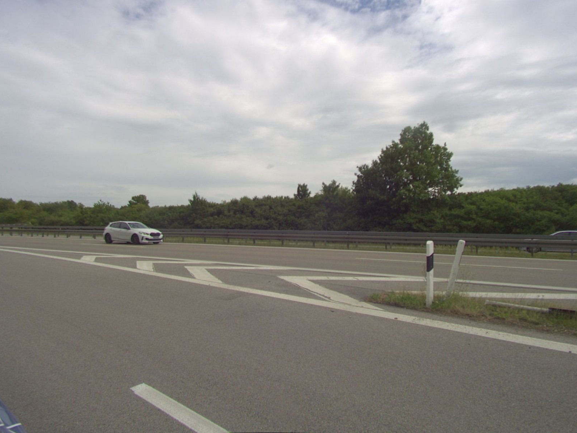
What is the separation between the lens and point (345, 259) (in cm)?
1370

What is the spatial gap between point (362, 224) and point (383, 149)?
27.5 feet

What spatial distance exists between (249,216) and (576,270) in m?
38.0

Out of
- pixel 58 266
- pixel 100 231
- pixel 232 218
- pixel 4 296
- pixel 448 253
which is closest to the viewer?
pixel 4 296

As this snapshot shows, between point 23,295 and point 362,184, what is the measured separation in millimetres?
38182

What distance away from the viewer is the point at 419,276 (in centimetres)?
941

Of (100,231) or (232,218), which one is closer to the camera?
(100,231)

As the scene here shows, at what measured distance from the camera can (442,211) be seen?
37369 mm

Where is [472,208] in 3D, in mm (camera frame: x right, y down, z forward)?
(16741, -703, 33768)

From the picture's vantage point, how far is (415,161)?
38.7 metres

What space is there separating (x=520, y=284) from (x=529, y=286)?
27 centimetres

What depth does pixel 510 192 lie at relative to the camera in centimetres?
3622

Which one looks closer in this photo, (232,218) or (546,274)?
(546,274)

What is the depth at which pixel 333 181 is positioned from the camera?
44.5m

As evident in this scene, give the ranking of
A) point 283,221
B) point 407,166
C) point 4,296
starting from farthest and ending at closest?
point 283,221 → point 407,166 → point 4,296

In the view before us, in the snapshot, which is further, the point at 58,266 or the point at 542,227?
the point at 542,227

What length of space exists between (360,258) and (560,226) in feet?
81.3

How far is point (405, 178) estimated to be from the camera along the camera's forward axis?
35972 millimetres

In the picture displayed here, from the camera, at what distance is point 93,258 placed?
44.9ft

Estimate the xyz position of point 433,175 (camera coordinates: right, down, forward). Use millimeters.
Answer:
(14263, -3916, 36220)

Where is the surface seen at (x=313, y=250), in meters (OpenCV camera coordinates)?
(1.25, 1.70, 18.51)

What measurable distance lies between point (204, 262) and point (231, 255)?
2.68m

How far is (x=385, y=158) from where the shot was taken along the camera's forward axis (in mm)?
38527
